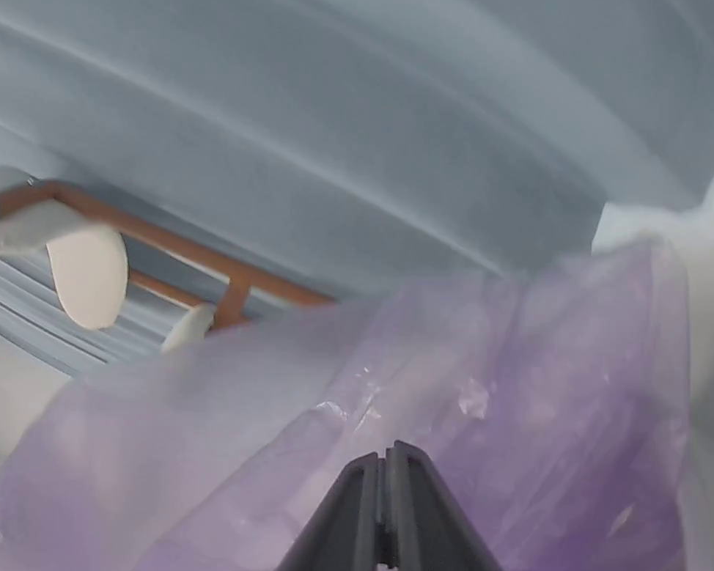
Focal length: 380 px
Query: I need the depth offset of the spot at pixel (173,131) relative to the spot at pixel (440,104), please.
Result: 9.9 cm.
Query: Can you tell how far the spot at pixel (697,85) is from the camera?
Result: 22.7 cm.
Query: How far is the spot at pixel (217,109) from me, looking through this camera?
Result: 31.7 cm.
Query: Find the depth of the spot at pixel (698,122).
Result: 24.2 cm.
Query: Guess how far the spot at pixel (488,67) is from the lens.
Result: 26.6 cm.
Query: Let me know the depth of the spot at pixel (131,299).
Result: 76.8 cm.
